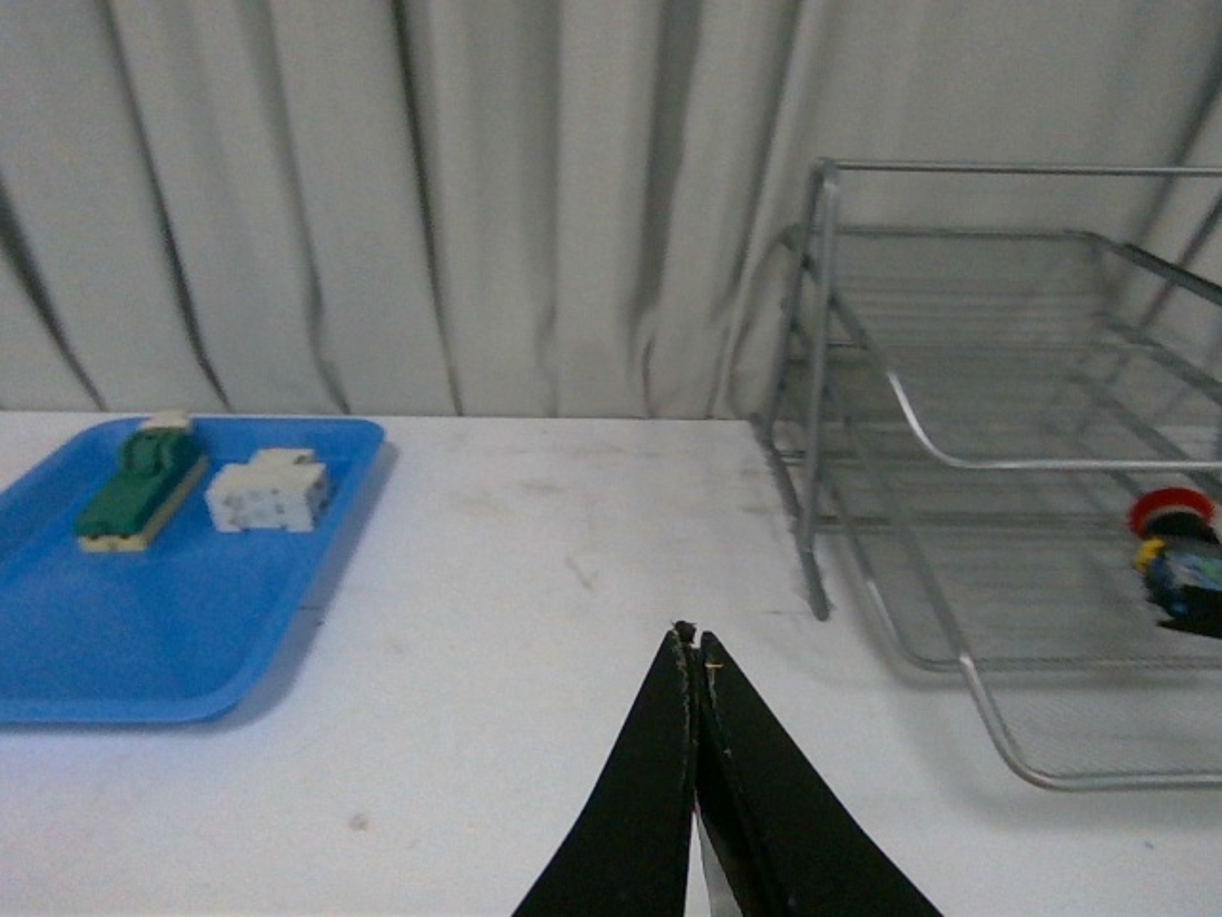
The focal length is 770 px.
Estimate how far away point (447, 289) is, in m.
0.64
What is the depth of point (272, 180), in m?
0.58
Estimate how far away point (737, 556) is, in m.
0.56
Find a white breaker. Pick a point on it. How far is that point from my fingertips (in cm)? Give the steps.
Where the fingertips would meet: pixel (677, 631), depth ≈ 10.2 cm
White breaker: pixel (281, 488), depth ≈ 55.7 cm
Ahead = object depth - fingertip depth = 55.7 - 10.2 = 45.5 cm
Right of the fingertips ≈ -25.0 cm
Down from the fingertips ≈ -0.8 cm
Straight-line distance = √(ahead² + right² + down²) = √(45.5² + (-25.0)² + (-0.8)²) = 51.9 cm
